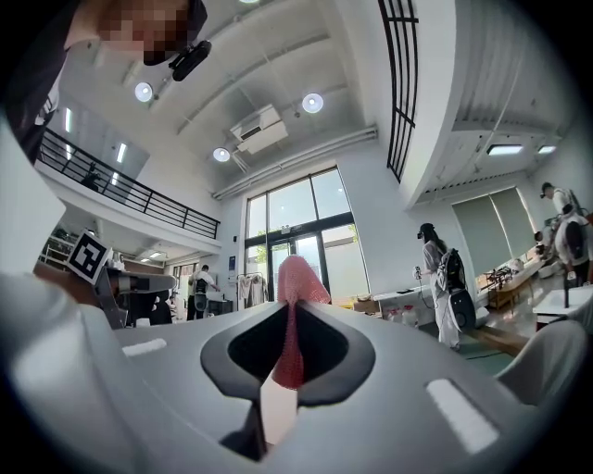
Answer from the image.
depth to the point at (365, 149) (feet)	11
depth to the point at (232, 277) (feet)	13
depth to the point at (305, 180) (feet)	14
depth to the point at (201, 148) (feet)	13
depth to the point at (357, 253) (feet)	10
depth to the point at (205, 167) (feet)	15
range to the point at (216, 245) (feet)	15
